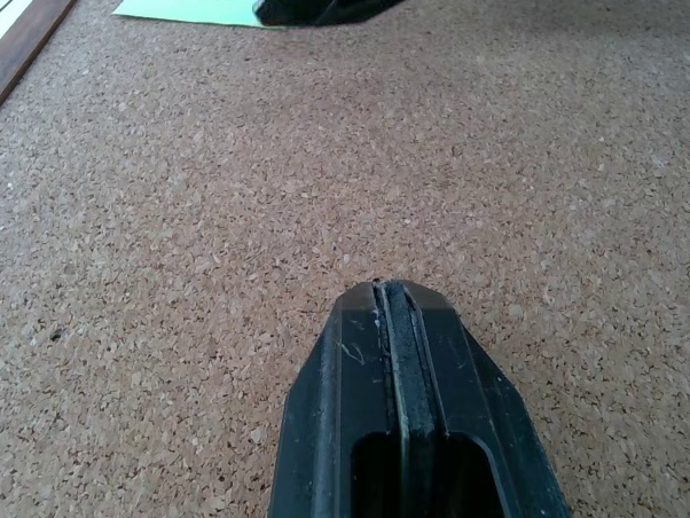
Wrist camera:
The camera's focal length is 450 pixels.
What's the 3D distance the spot at x=668, y=497 to the spot at x=556, y=445?
Straight-line distance, the spot at x=668, y=497 to the spot at x=556, y=445: 2.1 cm.
Estimate the distance from the camera to the spot at x=668, y=497.
The distance between the lens and the spot at x=668, y=497 is 8.4 cm.
Say the depth of the spot at x=103, y=378.
Relative to the camera, the spot at x=103, y=378 sits at a depth of 10.1 cm.
Please identify which of the spot at x=477, y=230 and the spot at x=556, y=445 is nearest the camera.
Of the spot at x=477, y=230 and the spot at x=556, y=445, the lower depth value goes to the spot at x=556, y=445.
